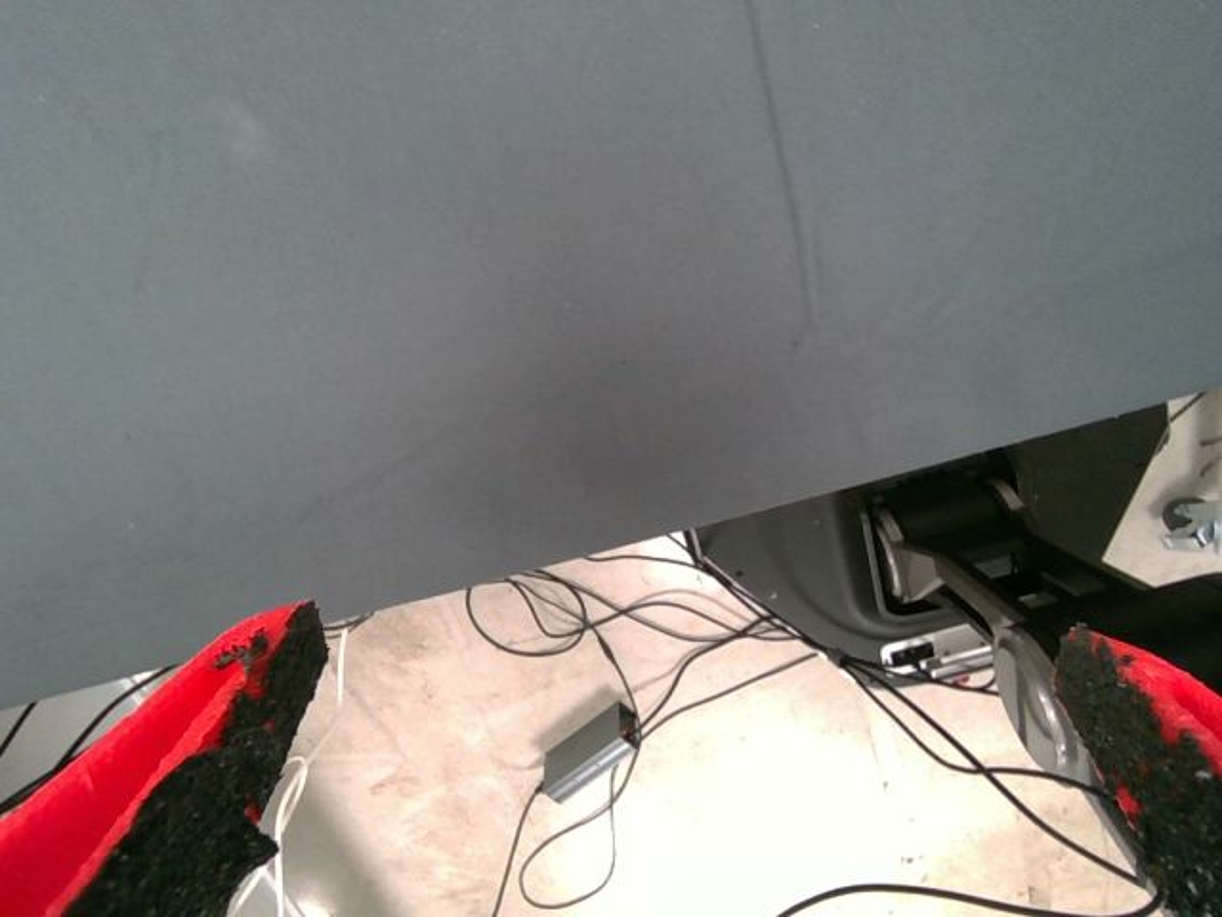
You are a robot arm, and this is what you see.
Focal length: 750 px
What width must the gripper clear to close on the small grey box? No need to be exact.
0.1 meters
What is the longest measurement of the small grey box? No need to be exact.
0.3 meters
